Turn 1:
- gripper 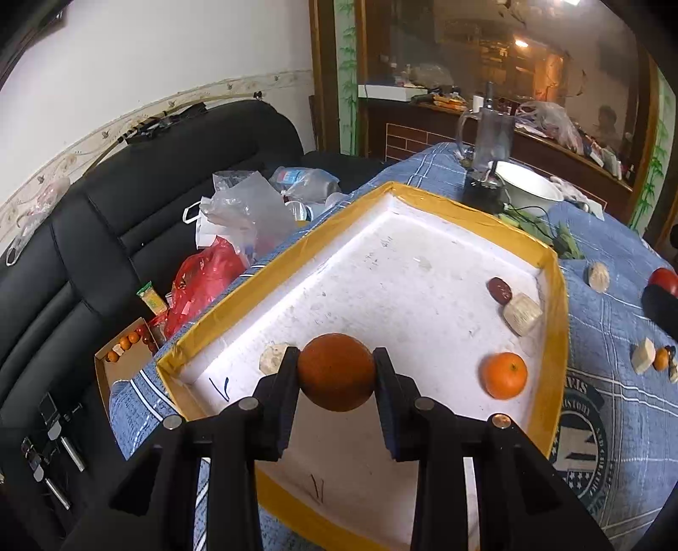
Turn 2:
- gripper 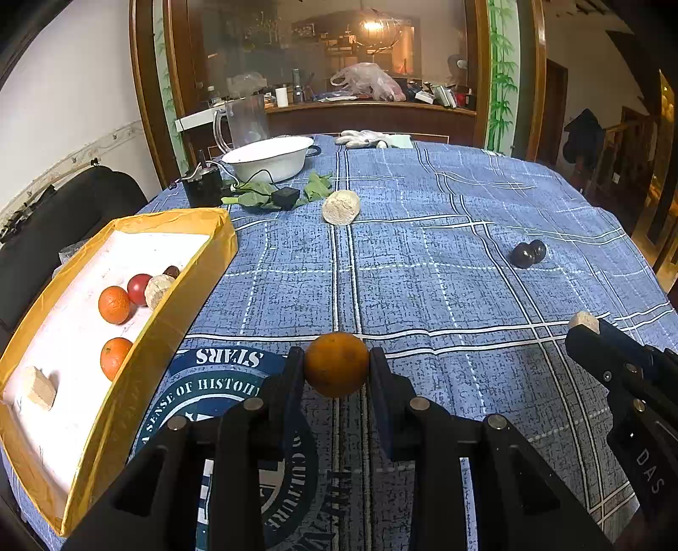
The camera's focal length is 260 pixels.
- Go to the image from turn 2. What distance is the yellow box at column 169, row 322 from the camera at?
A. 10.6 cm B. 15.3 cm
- B
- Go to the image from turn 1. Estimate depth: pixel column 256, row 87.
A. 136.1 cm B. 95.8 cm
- B
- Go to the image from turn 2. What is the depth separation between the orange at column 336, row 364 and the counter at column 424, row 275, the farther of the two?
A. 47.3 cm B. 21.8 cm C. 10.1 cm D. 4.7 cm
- C
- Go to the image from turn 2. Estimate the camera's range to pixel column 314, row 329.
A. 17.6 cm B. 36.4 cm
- A
